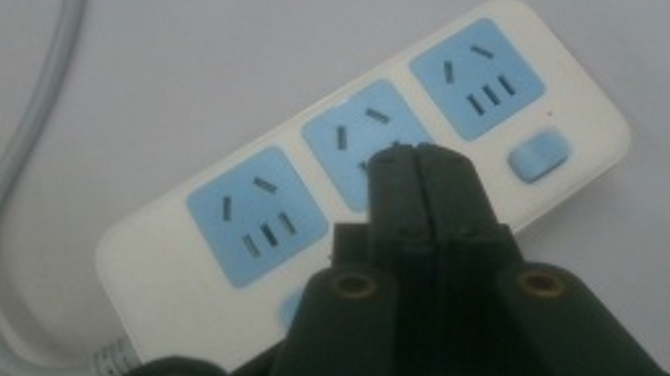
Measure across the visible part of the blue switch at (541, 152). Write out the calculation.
True size ≈ 1.9 cm
Opposite edges: (516, 170), (564, 138)
Size in the image = sqrt((564 - 516)^2 + (170 - 138)^2) = 58 px
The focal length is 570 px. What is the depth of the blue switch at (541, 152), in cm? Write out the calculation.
Depth = focal length * true size / size in the image = 570 * 1.9 / 58 = 18.7 cm
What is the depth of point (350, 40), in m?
0.226
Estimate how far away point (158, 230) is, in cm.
17.5
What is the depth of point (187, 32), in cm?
22.8
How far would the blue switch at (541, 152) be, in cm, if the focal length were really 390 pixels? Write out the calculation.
Depth = focal length * true size / size in the image = 390 * 1.9 / 58 = 12.8 cm
